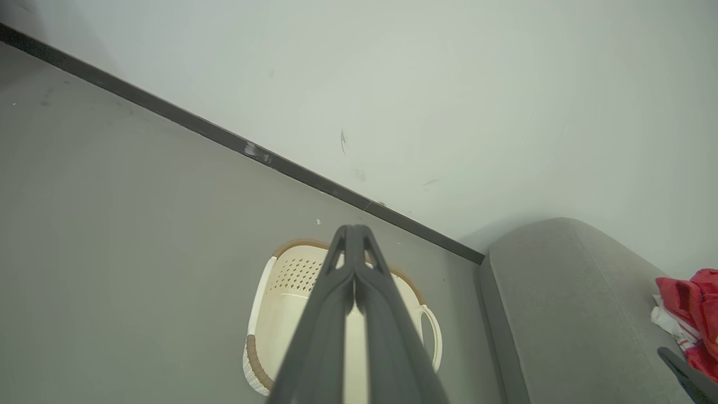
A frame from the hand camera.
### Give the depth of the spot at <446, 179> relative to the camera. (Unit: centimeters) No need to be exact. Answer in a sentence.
From the viewpoint of this photo, the spot at <446, 179> is 69 cm away.

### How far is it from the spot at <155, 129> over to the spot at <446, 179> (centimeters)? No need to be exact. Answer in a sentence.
Taking depth into account, the spot at <155, 129> and the spot at <446, 179> are 70 cm apart.

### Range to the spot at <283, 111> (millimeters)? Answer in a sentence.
Measured from the camera, the spot at <283, 111> is 619 mm away.

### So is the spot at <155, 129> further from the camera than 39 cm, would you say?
yes

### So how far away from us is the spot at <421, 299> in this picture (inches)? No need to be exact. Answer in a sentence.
From where the picture was taken, the spot at <421, 299> is about 19 in away.

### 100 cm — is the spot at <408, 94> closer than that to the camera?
yes

